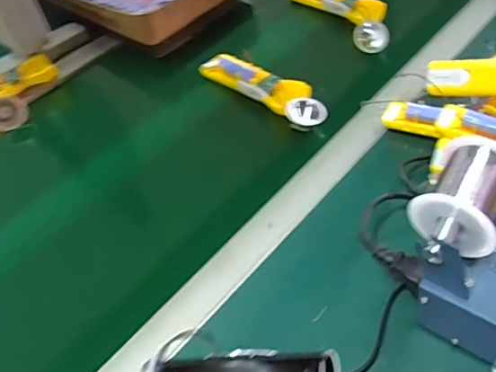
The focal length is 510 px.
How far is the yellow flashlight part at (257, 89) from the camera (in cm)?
67.8
